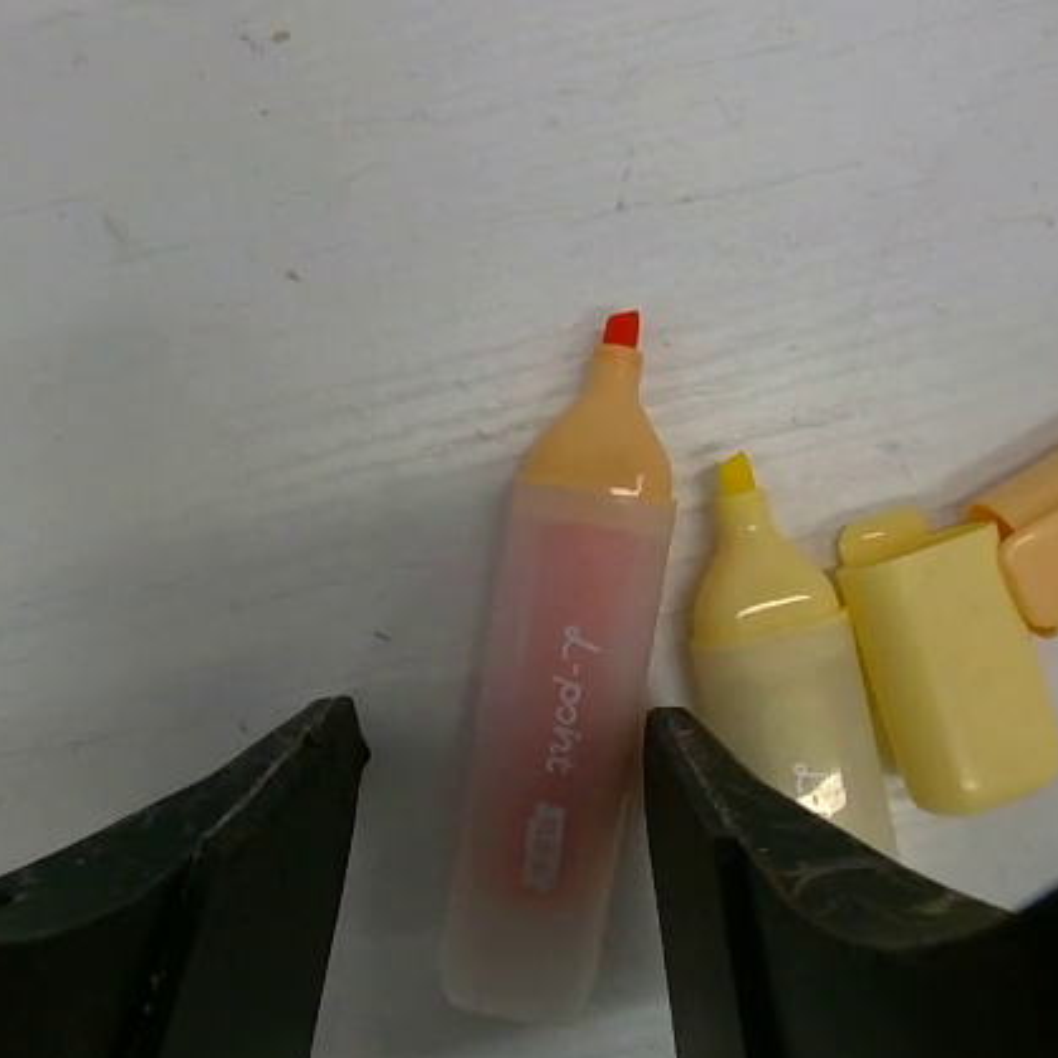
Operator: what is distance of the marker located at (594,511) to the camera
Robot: Depth: 0.137 meters.
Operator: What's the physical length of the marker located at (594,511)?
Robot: close to 0.106 meters
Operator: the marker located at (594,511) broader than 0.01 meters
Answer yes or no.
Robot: yes
